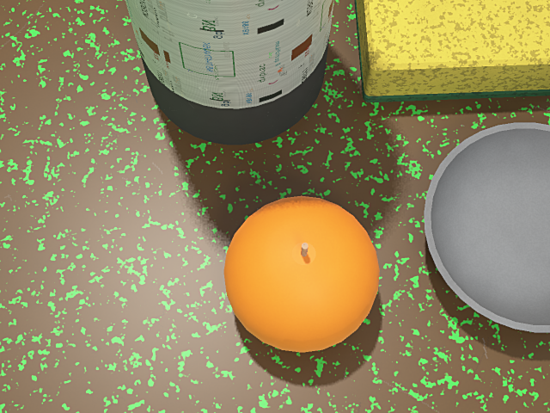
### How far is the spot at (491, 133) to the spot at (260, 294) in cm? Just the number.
13.3

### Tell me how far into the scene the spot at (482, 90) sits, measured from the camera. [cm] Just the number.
43.2

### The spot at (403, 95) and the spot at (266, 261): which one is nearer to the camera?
spot at (266, 261)

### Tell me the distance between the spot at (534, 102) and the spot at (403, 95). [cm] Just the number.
6.5

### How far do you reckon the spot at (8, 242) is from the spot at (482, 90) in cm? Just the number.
23.2

